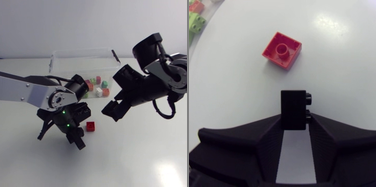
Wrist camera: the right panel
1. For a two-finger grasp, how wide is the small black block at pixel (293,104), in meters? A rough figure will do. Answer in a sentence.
The real width of the small black block at pixel (293,104) is roughly 0.02 meters.
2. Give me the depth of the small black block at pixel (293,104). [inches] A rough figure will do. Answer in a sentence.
The depth of the small black block at pixel (293,104) is 4 inches.
